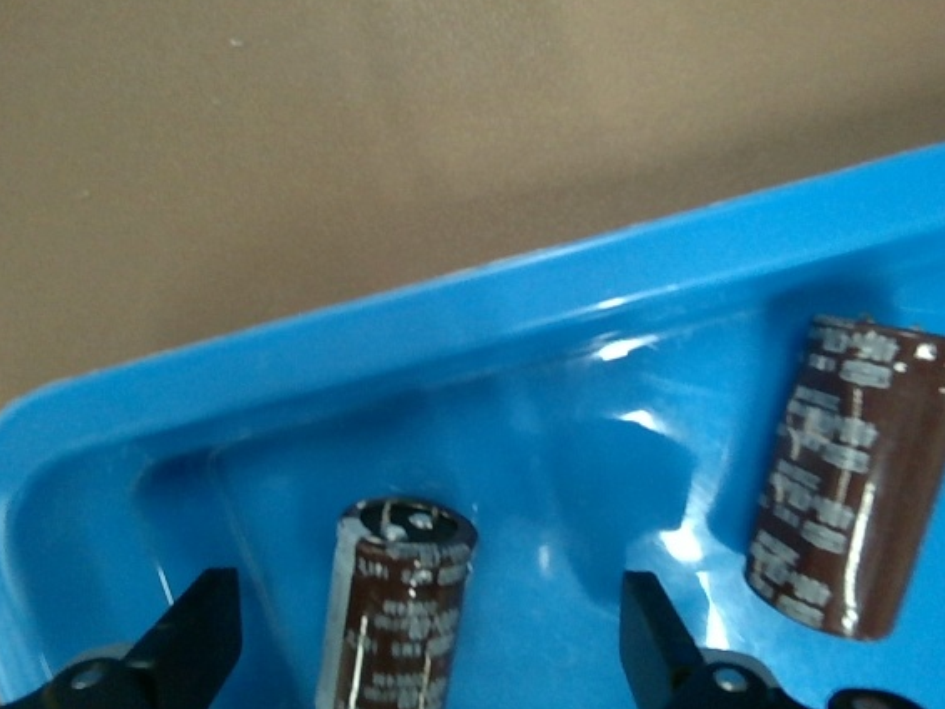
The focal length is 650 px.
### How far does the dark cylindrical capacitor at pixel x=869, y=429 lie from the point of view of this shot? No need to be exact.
roughly 120 millimetres

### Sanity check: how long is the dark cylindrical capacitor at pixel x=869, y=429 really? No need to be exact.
roughly 60 millimetres

